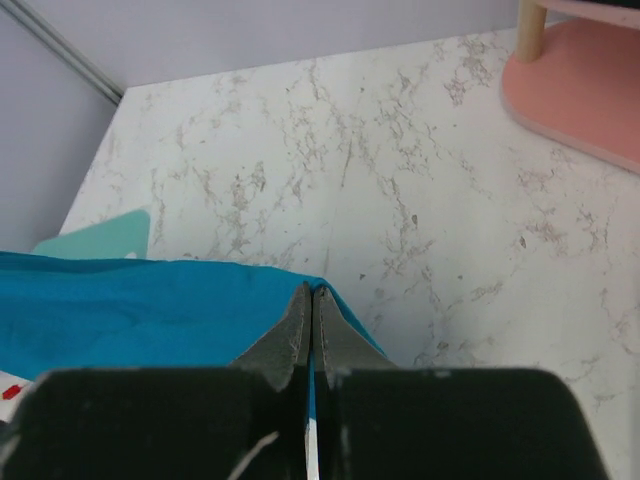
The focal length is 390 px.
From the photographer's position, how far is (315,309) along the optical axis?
118mm

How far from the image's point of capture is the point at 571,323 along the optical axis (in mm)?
396

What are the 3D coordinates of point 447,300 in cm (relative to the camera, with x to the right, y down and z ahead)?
(14.9, 6.9, 45.1)

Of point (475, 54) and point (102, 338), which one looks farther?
point (475, 54)

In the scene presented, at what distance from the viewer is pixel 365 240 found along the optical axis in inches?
20.46

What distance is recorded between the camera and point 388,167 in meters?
0.552

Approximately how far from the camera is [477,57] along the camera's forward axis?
0.571 meters

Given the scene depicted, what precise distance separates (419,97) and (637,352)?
41.4cm

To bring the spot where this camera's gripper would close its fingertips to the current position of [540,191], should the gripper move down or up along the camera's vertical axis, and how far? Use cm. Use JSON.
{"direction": "up", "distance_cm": 8.0}

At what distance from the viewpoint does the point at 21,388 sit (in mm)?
628

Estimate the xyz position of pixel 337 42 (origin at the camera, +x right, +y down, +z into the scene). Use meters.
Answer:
(0.033, -0.338, 0.661)

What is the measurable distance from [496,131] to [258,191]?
354mm

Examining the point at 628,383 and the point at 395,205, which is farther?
the point at 395,205

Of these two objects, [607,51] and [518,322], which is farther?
[607,51]

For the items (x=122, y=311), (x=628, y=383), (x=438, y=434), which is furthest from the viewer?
(x=628, y=383)

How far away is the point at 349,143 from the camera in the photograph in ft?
1.950

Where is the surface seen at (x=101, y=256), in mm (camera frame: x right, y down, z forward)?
(-390, 28, 699)

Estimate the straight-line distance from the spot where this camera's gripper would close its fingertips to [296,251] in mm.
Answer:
405

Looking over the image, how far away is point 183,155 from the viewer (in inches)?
28.64

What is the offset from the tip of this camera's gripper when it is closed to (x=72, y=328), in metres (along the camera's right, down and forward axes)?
(-0.164, 0.038, 0.113)

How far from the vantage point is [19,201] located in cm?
75.5

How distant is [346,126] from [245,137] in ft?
0.614

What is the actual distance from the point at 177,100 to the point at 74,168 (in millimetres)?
281

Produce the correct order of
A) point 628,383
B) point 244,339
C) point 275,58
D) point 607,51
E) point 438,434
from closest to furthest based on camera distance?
point 438,434 → point 244,339 → point 628,383 → point 607,51 → point 275,58

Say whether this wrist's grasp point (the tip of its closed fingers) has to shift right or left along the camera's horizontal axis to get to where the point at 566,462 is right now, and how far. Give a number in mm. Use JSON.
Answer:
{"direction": "right", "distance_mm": 20}

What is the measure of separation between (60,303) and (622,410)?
47.5cm

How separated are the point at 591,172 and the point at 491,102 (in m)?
0.160
